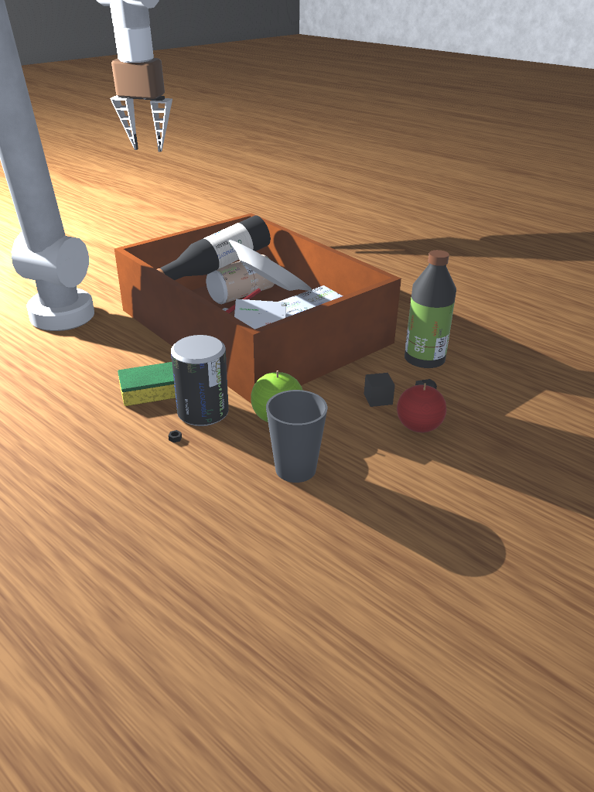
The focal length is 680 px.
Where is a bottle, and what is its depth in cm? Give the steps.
Position in the image: (219, 249)
Endpoints: (207, 236), (220, 266)
Span in pixels = sqrt((220 - 207)**2 + (266 - 236)**2) = 33 px
Physical span ~ 5.8 cm
Depth = focal length * physical span / span in pixels = 680 * 5.8 / 33 = 119.5 cm
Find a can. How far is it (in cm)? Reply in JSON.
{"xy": [234, 282], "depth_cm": 124.0}
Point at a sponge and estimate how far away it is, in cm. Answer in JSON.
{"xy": [147, 384], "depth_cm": 98.9}
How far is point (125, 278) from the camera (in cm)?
119.0
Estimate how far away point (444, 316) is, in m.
1.047
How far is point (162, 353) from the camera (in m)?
1.124
